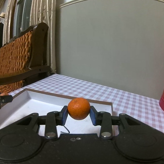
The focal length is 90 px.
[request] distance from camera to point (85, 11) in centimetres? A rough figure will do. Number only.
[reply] 47
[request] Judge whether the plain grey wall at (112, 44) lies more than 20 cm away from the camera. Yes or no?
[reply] yes
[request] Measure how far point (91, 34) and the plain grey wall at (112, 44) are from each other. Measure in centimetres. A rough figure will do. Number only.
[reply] 14
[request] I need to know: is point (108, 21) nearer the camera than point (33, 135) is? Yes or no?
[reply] no
